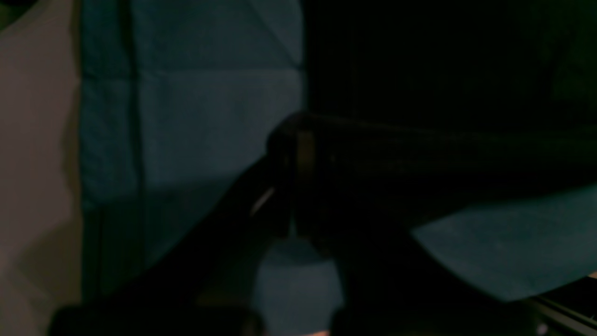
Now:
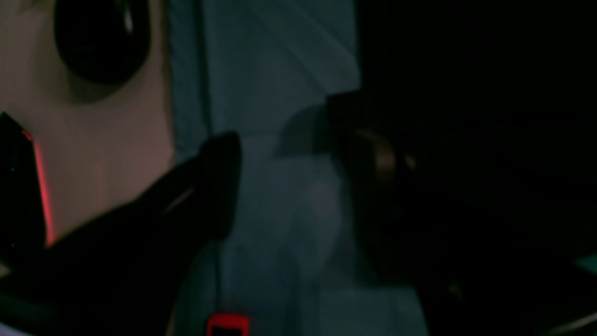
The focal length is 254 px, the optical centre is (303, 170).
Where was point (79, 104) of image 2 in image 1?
out of view
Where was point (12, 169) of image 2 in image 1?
out of view
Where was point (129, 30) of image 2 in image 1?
out of view
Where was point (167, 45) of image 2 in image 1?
out of view
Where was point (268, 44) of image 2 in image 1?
out of view
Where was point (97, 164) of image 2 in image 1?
out of view
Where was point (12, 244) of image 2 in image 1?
out of view
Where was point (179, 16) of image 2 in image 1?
out of view
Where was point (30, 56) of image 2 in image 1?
out of view
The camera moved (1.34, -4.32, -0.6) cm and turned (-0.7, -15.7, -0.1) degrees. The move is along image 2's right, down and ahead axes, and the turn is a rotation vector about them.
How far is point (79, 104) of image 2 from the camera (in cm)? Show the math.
Same point in image 1: out of view, so can't triangulate
Depth by eye ≈ 19.7 cm
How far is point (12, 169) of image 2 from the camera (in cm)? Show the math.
Same point in image 1: out of view, so can't triangulate
Depth by eye ≈ 19.1 cm
